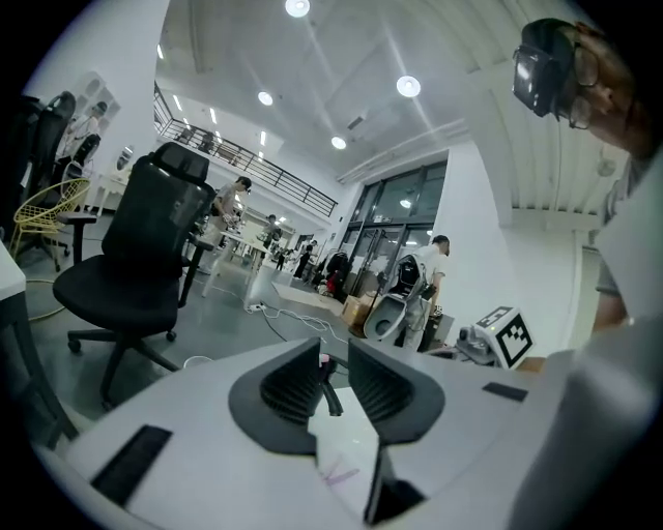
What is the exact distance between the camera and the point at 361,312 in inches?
107.08

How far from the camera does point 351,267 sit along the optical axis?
4729 mm

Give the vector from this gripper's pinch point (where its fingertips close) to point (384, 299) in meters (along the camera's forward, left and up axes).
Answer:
(1.315, -0.482, -0.281)

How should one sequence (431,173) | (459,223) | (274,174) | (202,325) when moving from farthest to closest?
(274,174)
(431,173)
(459,223)
(202,325)

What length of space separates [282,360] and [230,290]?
94.35 inches

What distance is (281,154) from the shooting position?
5066 mm

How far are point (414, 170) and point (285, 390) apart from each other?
5337mm

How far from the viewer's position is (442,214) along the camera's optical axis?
2.518 meters

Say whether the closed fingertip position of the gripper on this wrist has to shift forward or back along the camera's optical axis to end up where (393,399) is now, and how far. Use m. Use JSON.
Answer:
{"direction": "back", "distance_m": 0.051}

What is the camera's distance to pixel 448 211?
244.6cm

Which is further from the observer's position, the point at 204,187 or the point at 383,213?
the point at 383,213

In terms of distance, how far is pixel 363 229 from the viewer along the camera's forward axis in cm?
487.3

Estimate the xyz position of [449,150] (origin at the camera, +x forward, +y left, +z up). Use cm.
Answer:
(270.1, -274.4, 271.1)

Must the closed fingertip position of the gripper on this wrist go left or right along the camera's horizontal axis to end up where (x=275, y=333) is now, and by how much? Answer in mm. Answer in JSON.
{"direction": "left", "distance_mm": 614}

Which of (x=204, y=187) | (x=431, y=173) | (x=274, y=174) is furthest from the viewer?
(x=274, y=174)

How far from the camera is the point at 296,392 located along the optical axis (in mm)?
75

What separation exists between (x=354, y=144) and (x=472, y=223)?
4.515 m

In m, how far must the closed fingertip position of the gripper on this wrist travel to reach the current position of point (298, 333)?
1.833

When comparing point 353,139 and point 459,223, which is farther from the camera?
point 353,139

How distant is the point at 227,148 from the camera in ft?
13.811

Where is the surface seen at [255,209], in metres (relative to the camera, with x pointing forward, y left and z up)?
(5.848, 3.198, 2.268)

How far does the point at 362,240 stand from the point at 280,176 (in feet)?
12.402

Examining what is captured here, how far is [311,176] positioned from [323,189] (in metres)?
0.738

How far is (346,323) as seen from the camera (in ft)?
9.193

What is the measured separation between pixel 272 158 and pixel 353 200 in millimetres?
3451

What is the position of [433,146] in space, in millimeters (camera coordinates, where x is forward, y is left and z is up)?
(3032, -2575, 3044)
